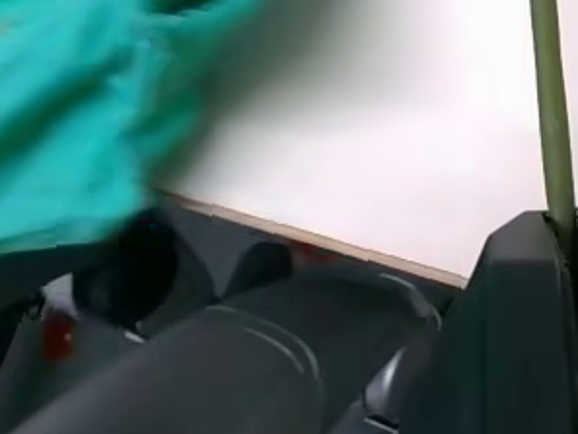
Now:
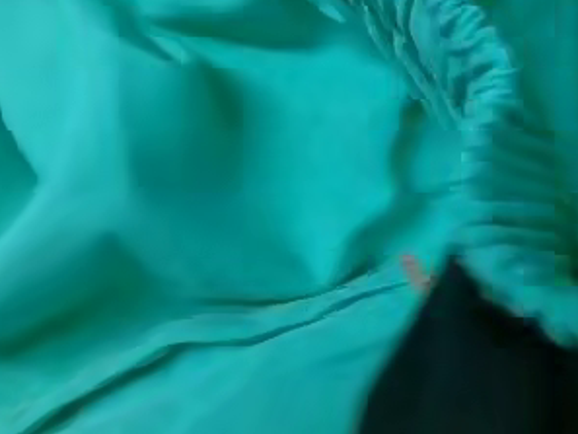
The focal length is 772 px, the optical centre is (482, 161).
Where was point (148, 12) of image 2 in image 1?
out of view
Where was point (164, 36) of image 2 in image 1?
out of view
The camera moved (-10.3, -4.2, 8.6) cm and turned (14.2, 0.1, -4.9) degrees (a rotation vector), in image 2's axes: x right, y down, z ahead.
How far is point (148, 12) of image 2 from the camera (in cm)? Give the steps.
In image 1: out of view, so can't triangulate
Depth ≈ 12.6 cm
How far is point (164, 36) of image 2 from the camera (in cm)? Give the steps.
In image 1: out of view, so can't triangulate
Depth ≈ 12.5 cm
